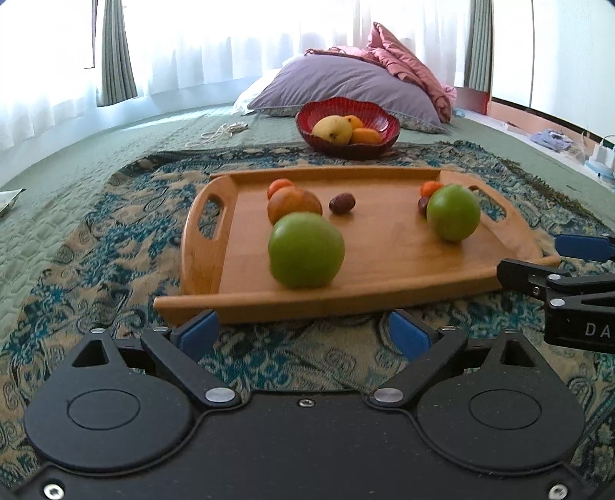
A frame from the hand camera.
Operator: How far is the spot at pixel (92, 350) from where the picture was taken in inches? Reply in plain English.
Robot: The estimated depth of the spot at pixel (92, 350) from the camera is 2.8 in.
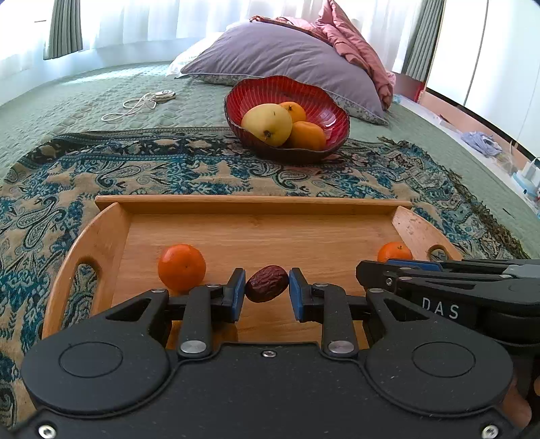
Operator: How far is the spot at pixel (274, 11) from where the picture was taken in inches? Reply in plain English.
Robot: The estimated depth of the spot at pixel (274, 11) from the camera is 41.8 in.
